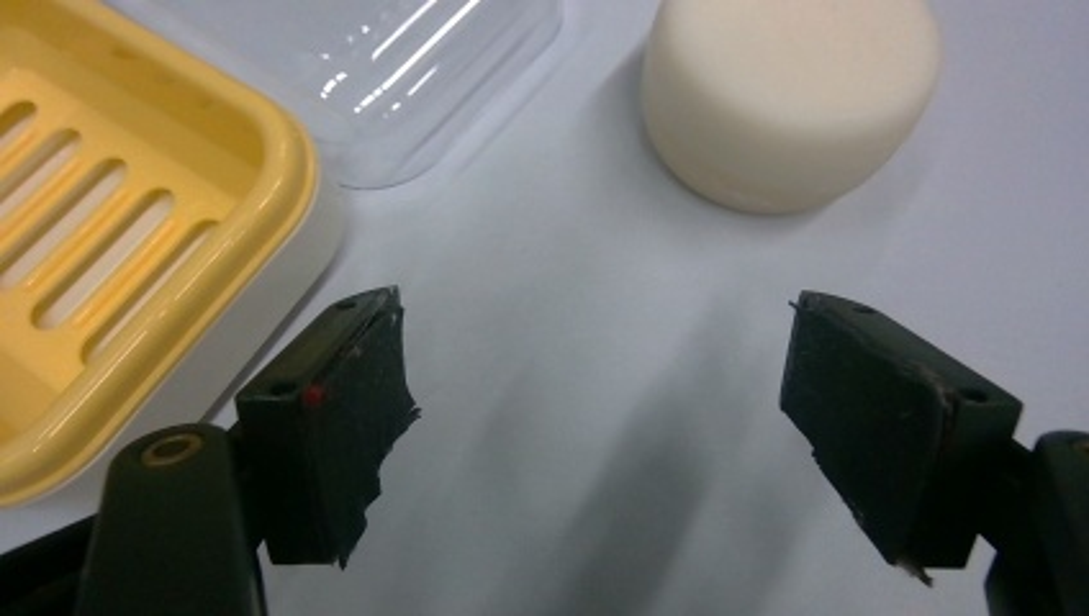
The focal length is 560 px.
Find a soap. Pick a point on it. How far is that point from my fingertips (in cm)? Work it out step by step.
Where the fingertips would meet: at (592, 345), depth ≈ 11.4 cm
Soap: at (792, 98), depth ≈ 11.5 cm
Forward = object depth − fingertip depth = 11.5 − 11.4 = 0.1 cm
Right of the fingertips ≈ 4.2 cm
Down from the fingertips ≈ -5.1 cm
Distance = √(forward² + right² + down²) = √(0.1² + 4.2² + (-5.1)²) = 6.6 cm
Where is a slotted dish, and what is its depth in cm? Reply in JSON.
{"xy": [129, 232], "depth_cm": 14.0}
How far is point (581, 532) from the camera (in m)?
0.121
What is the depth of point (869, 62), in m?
0.117
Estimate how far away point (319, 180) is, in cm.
11.8
